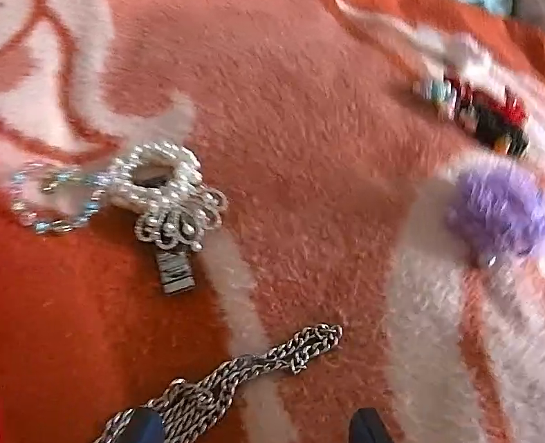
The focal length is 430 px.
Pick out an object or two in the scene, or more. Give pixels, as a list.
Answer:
- silver chain [227, 388]

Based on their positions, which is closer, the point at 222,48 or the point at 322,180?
the point at 322,180

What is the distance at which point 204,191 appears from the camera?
241mm

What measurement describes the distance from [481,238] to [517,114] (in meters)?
0.214

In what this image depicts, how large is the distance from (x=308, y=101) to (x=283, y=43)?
85 mm

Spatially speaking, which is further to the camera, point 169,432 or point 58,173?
point 58,173

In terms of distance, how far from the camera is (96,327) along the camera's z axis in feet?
0.620

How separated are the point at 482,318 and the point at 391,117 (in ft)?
0.587

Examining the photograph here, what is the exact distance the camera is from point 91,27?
0.330 meters

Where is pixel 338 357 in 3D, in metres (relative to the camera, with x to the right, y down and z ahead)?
(0.031, 0.063, 0.190)

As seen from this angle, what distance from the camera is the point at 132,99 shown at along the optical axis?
29.9 centimetres

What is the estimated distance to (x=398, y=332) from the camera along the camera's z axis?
0.662 ft

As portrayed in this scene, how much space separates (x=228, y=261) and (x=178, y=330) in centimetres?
4.7

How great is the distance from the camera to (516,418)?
168 mm

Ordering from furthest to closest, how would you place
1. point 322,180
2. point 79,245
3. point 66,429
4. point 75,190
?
point 322,180 > point 75,190 > point 79,245 > point 66,429

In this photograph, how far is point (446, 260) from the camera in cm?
24.1

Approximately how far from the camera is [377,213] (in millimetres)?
256

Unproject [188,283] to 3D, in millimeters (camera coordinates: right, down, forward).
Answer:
(-43, 31, 212)
